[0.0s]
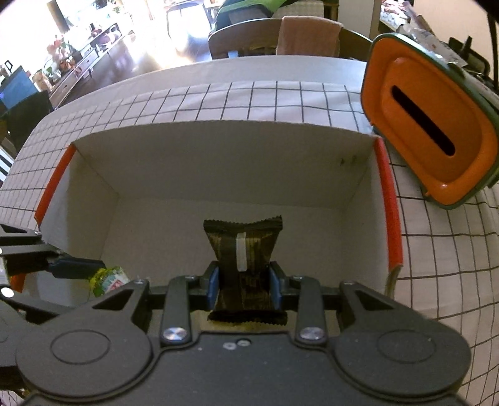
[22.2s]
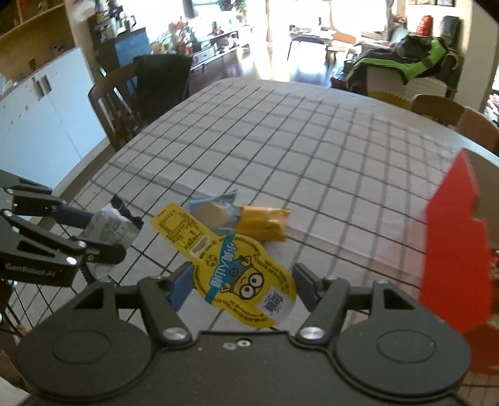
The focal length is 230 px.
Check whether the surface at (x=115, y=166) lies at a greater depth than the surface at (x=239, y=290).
Yes

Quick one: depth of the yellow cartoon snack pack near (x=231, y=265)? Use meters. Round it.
0.14

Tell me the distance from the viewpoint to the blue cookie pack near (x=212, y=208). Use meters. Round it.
0.26

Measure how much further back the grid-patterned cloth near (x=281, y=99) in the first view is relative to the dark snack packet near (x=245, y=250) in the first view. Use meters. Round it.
0.19

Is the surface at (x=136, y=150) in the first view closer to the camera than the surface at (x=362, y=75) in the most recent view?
Yes

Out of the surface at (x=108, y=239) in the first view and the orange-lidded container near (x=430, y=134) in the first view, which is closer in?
orange-lidded container near (x=430, y=134) in the first view

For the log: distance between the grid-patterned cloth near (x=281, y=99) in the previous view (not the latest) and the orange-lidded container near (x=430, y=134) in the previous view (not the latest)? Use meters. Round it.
0.22

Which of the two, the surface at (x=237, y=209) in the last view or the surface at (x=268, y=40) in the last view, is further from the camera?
surface at (x=268, y=40) in the last view

